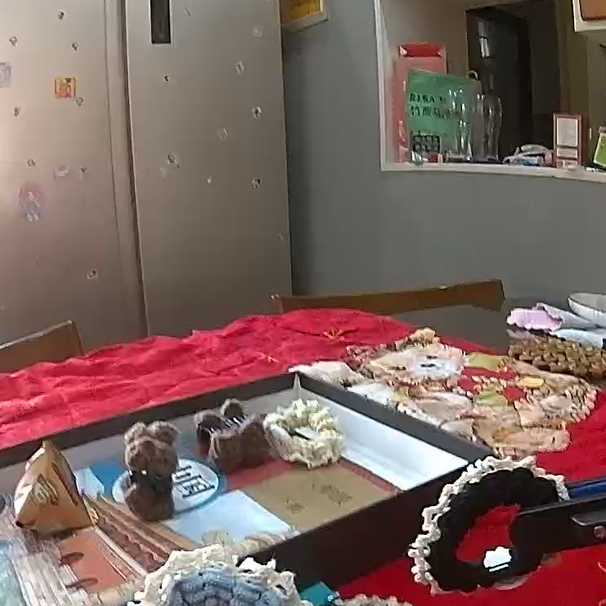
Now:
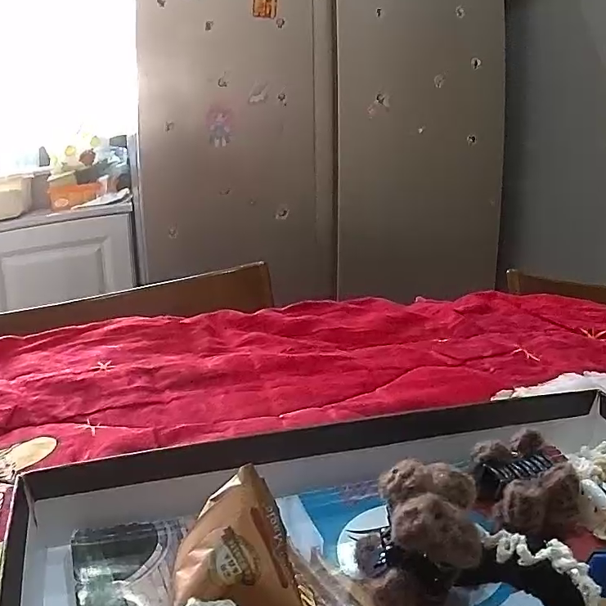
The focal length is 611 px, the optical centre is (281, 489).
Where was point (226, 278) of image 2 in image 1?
[43, 339]
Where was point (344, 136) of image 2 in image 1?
[141, 197]
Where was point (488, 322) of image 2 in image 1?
[245, 341]
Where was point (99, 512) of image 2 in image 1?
out of view
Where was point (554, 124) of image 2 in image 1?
[330, 157]
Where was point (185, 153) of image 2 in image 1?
[3, 231]
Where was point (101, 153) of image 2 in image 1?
out of view
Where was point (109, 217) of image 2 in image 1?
out of view
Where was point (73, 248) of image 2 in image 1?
out of view
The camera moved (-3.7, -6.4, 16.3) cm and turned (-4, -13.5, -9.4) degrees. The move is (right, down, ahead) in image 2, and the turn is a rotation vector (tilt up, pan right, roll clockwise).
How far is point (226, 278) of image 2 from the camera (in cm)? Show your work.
In image 1: (43, 339)
Lens distortion: too large to triangulate
Depth ≈ 70.2 cm
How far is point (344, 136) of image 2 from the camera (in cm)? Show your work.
In image 1: (141, 197)
Lens distortion: too large to triangulate
Depth ≈ 122.9 cm
